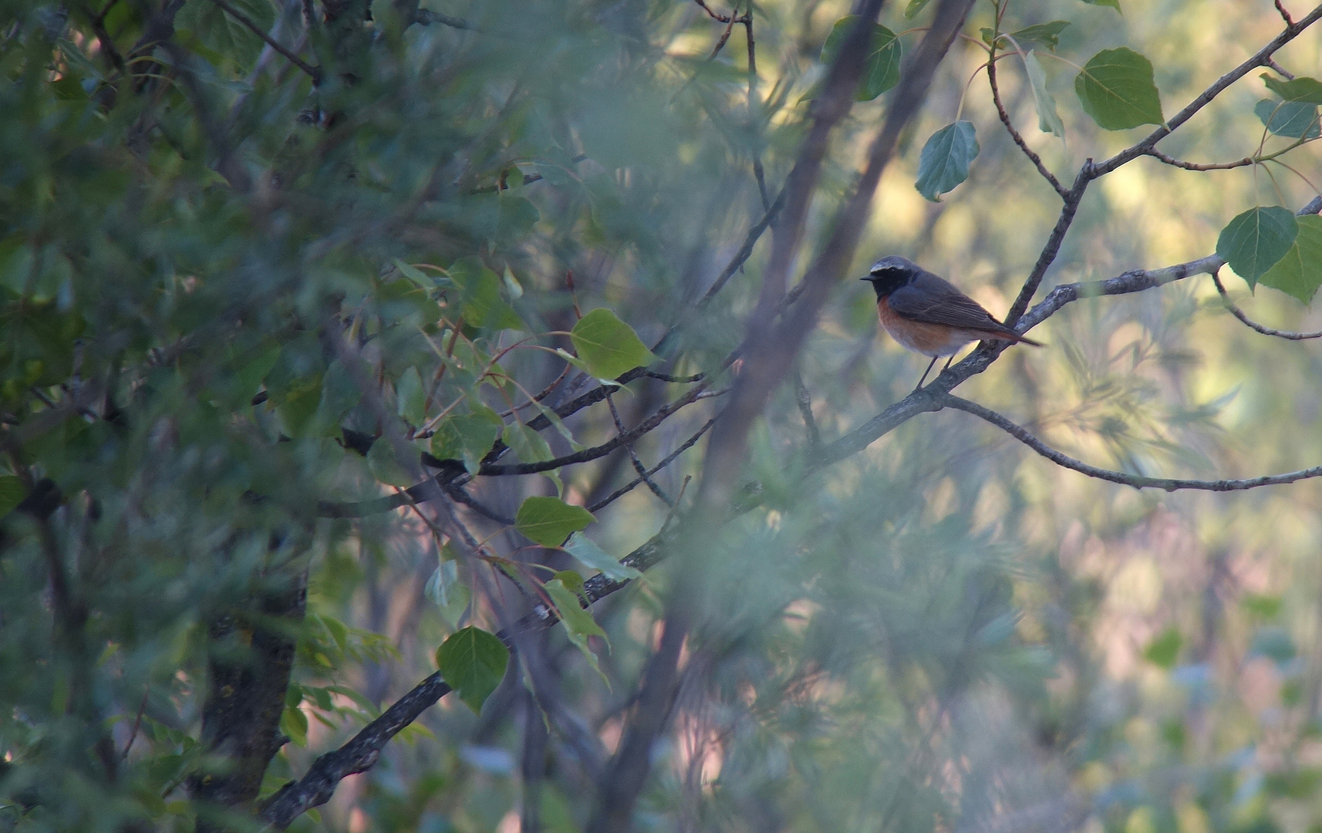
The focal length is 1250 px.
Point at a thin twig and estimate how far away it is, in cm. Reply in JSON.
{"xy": [1016, 133], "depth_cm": 91.0}
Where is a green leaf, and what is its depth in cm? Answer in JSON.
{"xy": [574, 618], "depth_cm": 78.4}
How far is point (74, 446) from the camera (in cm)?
74.6
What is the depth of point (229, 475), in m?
0.74
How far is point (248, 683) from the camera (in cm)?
91.7
